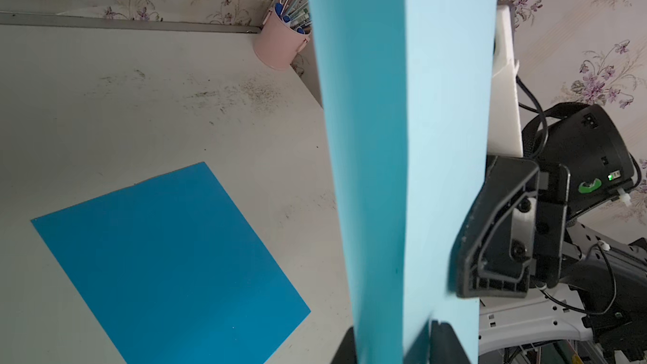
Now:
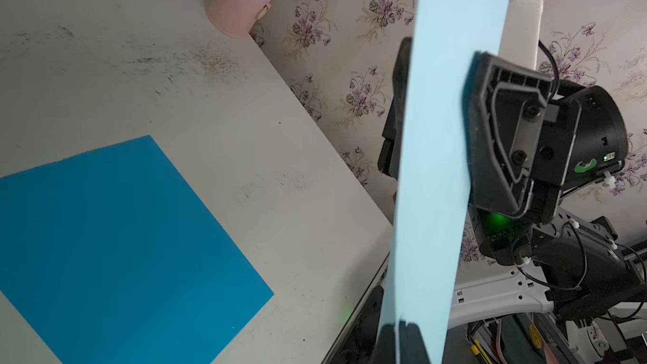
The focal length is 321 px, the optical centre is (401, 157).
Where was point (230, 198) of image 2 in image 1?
[272, 218]
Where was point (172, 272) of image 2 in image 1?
[221, 287]
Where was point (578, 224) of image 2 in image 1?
[609, 246]
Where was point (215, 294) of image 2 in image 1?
[258, 310]
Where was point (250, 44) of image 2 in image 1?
[291, 74]
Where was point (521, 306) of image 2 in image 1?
[557, 333]
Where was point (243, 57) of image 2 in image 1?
[285, 87]
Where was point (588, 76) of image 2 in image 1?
[625, 94]
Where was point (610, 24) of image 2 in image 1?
[645, 40]
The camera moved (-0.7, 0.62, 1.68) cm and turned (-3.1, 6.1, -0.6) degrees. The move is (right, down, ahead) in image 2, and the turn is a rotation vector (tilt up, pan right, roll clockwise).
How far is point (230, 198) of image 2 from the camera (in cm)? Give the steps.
Same point in image 1: (272, 218)
Lens distortion: small
Without the rotation = (272, 218) rotated by (3.1, -6.1, 0.6) degrees = (231, 201)
Disparity in y = 201 - 198 = 3 px, too small to triangulate
Depth by eye ≈ 53.3 cm
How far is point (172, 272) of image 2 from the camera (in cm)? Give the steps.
Same point in image 1: (221, 287)
Lens distortion: small, but non-square pixels can throw off triangulation
Depth by eye ≈ 42.0 cm
